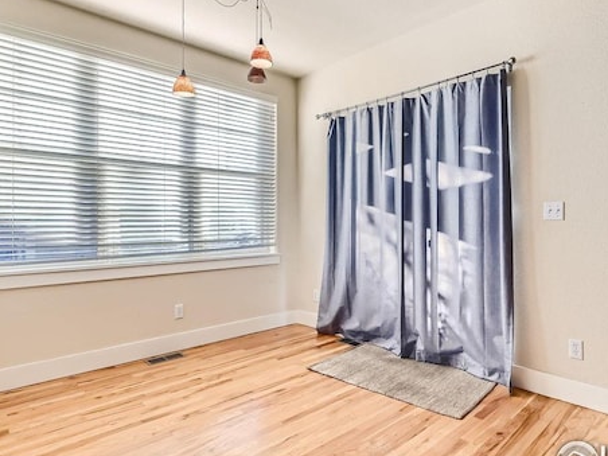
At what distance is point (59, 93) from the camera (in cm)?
281

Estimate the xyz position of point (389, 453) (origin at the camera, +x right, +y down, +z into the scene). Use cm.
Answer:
(40, 108, 196)

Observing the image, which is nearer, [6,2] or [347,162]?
[6,2]

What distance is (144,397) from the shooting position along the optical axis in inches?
100

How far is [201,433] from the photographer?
2.12 meters

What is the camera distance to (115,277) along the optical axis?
3.06 m

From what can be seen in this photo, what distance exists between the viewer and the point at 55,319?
280 cm

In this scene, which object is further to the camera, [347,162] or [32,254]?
[347,162]

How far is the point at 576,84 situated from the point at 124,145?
3125mm

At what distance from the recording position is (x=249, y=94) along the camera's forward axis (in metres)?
3.96

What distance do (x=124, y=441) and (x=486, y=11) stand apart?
11.6ft

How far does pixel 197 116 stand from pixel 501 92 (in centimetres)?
243

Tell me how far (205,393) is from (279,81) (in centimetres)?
309

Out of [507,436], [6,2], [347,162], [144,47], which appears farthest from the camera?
[347,162]

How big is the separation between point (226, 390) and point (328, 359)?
36.3 inches

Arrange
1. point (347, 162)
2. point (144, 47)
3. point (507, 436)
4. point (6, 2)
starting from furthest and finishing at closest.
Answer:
point (347, 162)
point (144, 47)
point (6, 2)
point (507, 436)

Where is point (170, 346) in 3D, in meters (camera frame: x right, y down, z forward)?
(-1.12, 0.99, 3.36)

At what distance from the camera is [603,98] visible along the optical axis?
7.84ft

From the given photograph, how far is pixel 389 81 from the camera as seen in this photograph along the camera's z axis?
3.52 m

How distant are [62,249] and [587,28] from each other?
3.68 m

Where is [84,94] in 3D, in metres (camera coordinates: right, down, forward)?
(-1.63, -0.98, 2.92)

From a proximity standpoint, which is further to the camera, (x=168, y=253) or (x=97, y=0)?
(x=168, y=253)

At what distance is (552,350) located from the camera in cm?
263
